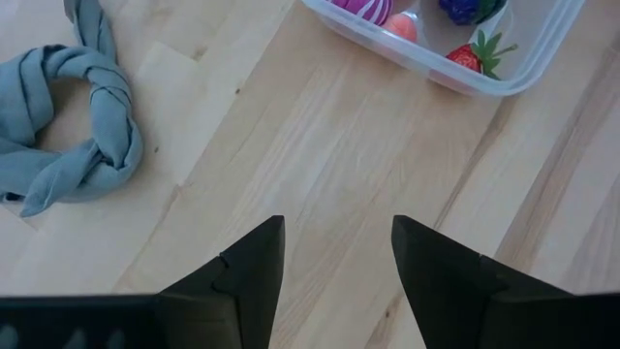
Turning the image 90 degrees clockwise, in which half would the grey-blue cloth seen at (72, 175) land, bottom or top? top
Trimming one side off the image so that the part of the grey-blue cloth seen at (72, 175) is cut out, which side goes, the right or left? left
